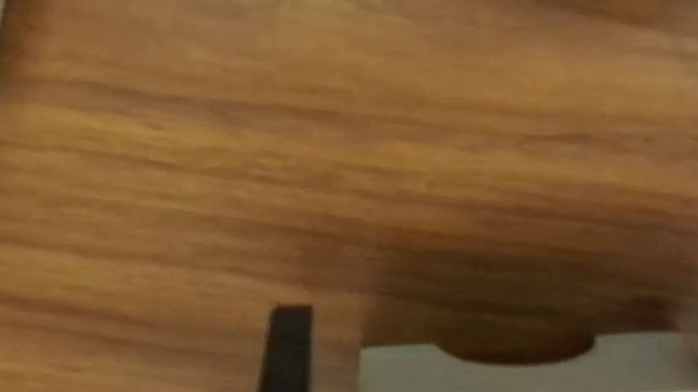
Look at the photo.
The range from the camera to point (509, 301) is 182 mm.
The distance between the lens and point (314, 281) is 184 mm.
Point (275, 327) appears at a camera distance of 147 mm.
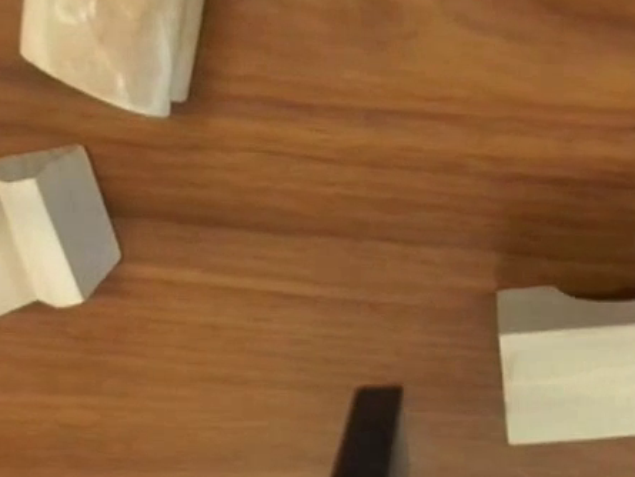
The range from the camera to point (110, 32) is 236 mm.
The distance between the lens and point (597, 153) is 251 mm.
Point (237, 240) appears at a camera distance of 274 mm.
